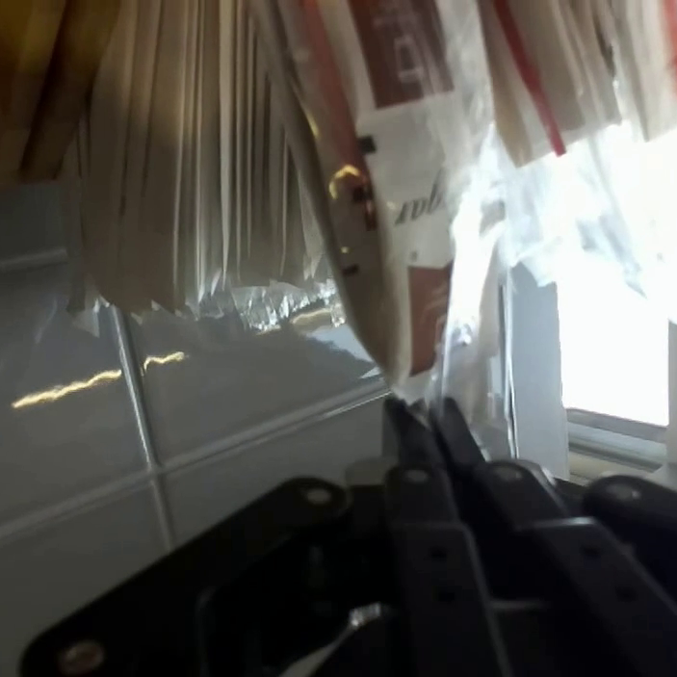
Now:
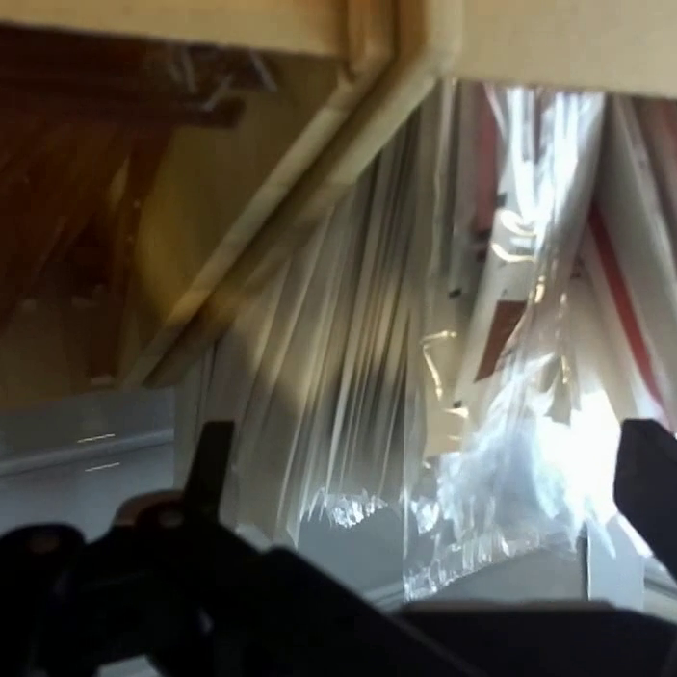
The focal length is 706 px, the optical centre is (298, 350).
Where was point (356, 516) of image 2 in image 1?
[269, 319]
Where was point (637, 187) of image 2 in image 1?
out of view
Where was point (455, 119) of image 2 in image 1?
out of view
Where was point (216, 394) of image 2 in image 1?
[96, 164]
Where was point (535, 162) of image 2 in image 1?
out of view
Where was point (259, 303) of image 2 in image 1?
[119, 22]
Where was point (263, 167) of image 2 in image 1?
out of view
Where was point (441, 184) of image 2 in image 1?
out of view
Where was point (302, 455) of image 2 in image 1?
[189, 205]
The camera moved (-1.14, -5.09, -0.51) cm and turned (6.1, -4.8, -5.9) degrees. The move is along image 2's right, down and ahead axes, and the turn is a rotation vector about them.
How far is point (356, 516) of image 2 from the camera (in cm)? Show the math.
Same point in image 1: (269, 319)
Lens distortion: small
Without the rotation = (269, 319) rotated by (-6.1, 4.8, 5.9) degrees = (328, 394)
Shift in y = 394 - 516 = -122 px
Pixels from centre = 394 - 350 = 44 px
Depth = (focal length * move down - pixels from centre * move ahead) / shift = (706 * (-5.09) - 44 * (-0.51)) / (-122) = (-3593.54 - (-22.44)) / (-122) = -3571.1 / (-122) = 29.3 cm
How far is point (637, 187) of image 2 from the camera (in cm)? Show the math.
Same point in image 1: out of view, so can't triangulate
Depth by eye: about 16.8 cm
